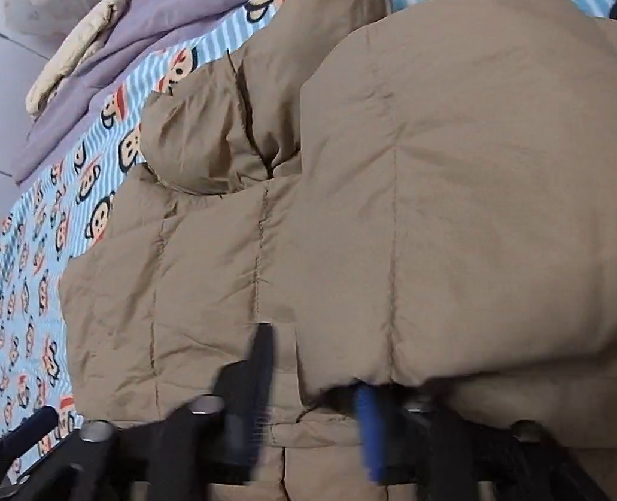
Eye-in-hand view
Tell which is farther away: point (97, 375) or point (531, 345). Reply in plain English.
Farther: point (97, 375)
From this vantage point, how far off is point (125, 256)? Reply in plain English.
It's about 26.8 cm away.
What's the depth of point (11, 97) in this frame? Reply in plain English.
Its depth is about 136.9 cm.
Estimate the true distance between point (231, 417) and point (145, 225). Reply in plain English.
roughly 22.9 cm
